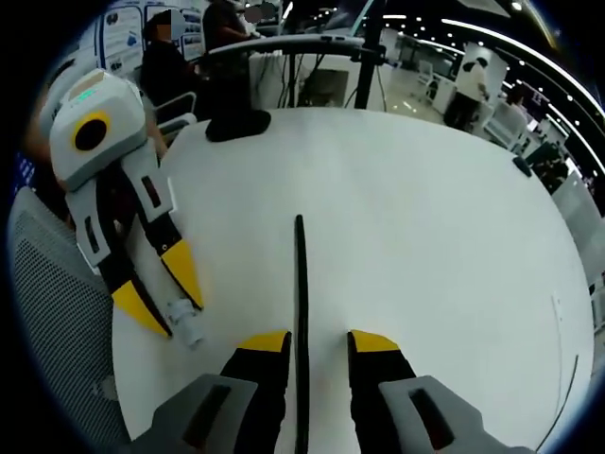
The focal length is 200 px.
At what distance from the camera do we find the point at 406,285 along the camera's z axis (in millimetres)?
147

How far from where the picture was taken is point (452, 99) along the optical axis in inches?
89.03

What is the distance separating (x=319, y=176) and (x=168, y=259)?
16.6 centimetres

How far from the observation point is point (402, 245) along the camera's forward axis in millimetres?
168

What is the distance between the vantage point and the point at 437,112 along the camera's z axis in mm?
2785

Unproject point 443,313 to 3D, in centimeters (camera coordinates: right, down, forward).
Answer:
(11.2, 6.6, 13.3)

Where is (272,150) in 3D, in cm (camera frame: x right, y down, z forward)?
(-4.8, -10.7, 23.4)

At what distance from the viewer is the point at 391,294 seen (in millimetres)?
143

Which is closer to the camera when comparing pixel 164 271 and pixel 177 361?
pixel 177 361

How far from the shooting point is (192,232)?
163 mm

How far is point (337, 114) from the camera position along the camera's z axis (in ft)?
1.016

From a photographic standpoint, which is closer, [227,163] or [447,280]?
[447,280]

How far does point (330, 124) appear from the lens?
0.932ft

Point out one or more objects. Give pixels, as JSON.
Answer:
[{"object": "black cable", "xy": [300, 274]}]

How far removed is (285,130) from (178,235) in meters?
0.219

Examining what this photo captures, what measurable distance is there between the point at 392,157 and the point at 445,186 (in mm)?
85

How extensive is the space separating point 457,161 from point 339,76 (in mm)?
1652

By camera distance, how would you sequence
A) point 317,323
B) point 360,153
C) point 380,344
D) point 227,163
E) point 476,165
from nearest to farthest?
point 380,344, point 317,323, point 227,163, point 360,153, point 476,165
